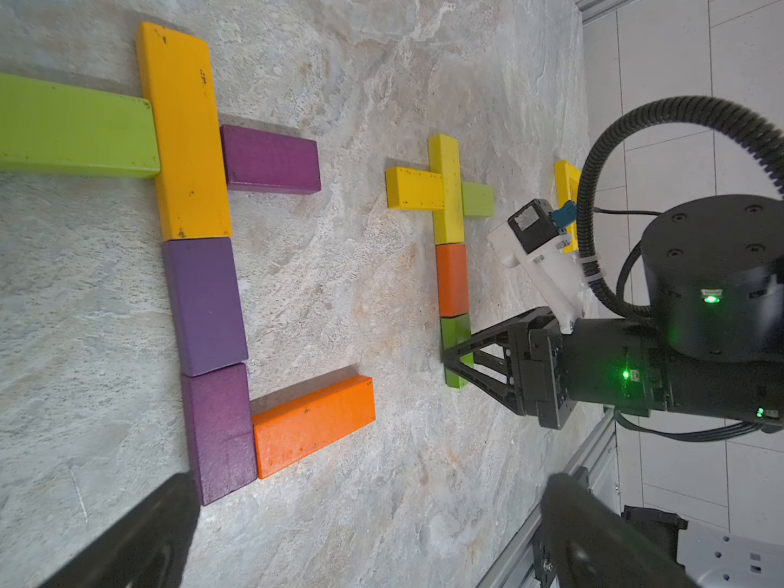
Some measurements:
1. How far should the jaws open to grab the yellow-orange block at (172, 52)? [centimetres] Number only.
3
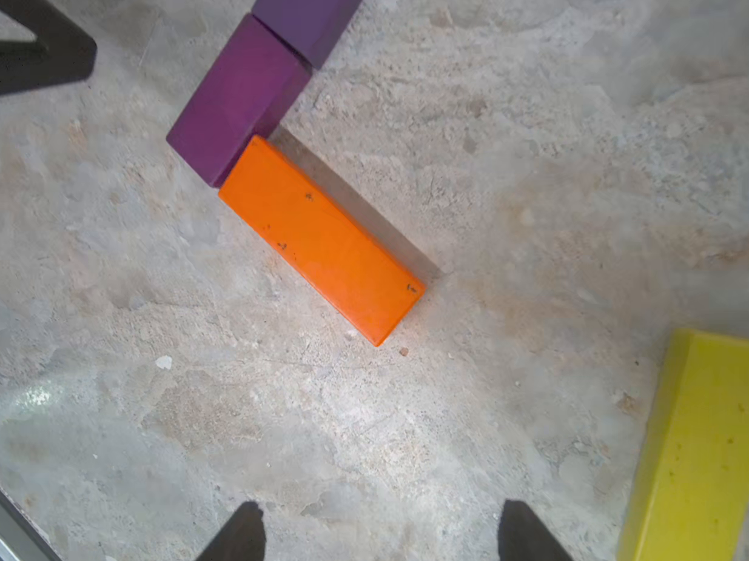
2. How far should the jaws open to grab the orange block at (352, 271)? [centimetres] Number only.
3
